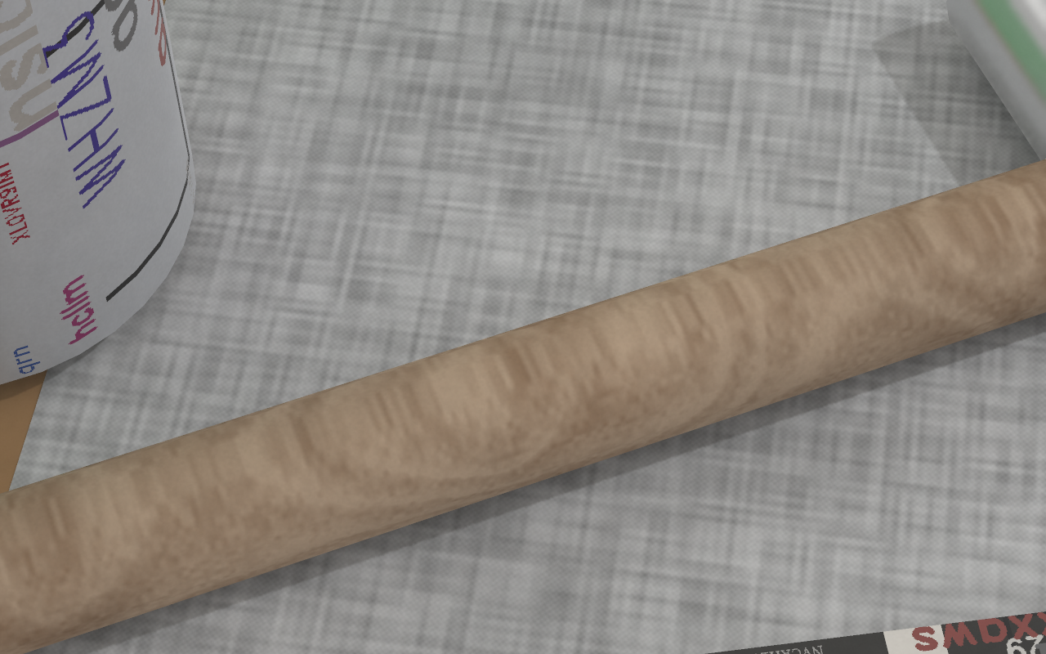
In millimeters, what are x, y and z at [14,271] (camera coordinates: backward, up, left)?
(-389, 9, 81)

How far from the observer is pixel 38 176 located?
1.236 feet

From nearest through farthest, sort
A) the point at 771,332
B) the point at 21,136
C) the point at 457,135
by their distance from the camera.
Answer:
the point at 21,136, the point at 771,332, the point at 457,135

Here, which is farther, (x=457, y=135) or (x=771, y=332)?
(x=457, y=135)

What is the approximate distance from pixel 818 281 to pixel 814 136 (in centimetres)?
5.8

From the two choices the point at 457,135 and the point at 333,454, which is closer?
the point at 333,454

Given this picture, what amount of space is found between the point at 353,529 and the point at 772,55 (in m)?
0.134

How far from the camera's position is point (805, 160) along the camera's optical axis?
445 millimetres

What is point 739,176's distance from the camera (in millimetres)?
443

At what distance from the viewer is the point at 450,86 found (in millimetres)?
456

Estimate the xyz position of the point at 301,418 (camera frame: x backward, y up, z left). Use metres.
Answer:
(-0.383, -0.014, 0.035)

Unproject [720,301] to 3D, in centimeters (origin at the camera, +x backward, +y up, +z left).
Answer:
(-39.5, 0.4, -3.2)

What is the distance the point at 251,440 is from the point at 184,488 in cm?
1.3

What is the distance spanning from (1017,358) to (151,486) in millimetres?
150

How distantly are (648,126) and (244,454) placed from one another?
11.2cm

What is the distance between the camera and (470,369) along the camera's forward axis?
38.8 centimetres

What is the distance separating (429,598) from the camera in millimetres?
393

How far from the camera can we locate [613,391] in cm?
38.9

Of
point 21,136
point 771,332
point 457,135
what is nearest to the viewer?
point 21,136

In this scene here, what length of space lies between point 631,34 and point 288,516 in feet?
0.435

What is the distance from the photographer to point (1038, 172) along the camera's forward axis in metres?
0.411

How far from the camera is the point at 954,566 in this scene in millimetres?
395
